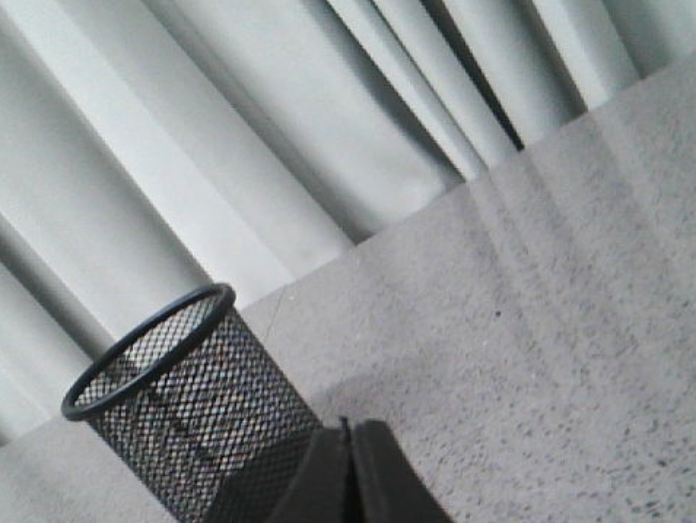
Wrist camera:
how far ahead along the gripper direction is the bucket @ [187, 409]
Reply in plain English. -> About 6.0 inches, forward only.
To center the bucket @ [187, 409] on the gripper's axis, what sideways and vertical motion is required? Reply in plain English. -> The sideways and vertical offset from the gripper's axis to the bucket @ [187, 409] is 2.5 inches to the left and 3.0 inches down.
